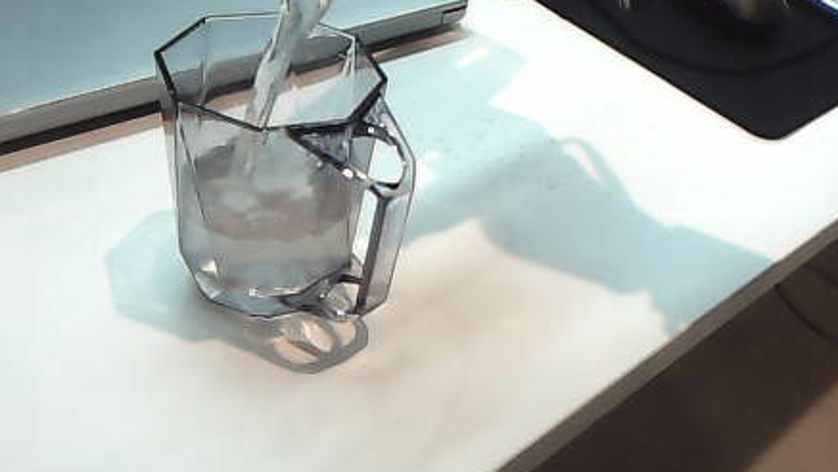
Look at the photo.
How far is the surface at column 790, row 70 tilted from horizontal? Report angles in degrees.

1

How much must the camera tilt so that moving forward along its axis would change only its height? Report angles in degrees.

48

